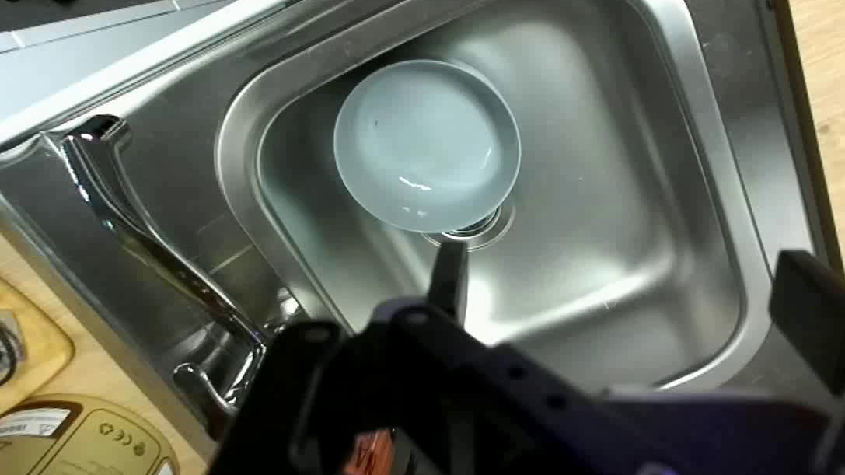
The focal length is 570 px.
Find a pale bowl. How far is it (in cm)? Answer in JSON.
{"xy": [427, 147], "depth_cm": 59.2}
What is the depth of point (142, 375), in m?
0.553
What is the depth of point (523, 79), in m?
0.570
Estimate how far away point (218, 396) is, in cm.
41.9
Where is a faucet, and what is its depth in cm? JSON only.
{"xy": [156, 236], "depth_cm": 36.6}
